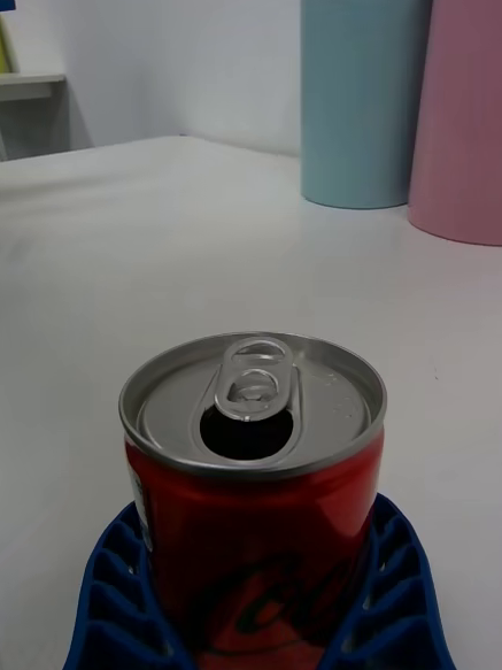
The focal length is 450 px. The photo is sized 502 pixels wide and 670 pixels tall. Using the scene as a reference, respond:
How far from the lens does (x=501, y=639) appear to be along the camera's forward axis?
0.143 meters

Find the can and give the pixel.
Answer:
(254, 398)

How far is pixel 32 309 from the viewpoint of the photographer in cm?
35.4

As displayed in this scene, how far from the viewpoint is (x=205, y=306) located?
1.140 ft

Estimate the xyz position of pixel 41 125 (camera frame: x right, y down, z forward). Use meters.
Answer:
(-0.881, -0.882, 1.920)

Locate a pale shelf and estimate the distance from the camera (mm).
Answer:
(18, 87), 1497 mm

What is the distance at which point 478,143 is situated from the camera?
0.395 meters

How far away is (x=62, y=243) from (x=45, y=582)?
1.266 ft

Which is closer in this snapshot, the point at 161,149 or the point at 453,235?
the point at 453,235

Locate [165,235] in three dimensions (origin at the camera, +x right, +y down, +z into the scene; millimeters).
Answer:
(-91, -107, 490)

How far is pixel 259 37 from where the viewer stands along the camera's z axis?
0.776 metres

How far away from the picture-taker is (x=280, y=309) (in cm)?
33.9

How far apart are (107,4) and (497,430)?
1.360 metres

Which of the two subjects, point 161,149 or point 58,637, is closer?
point 58,637

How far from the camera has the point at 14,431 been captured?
0.238 metres

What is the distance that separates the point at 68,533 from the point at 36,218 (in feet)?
1.560

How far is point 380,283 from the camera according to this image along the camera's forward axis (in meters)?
0.372

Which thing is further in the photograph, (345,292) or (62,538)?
(345,292)

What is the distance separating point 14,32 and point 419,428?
7.258 ft
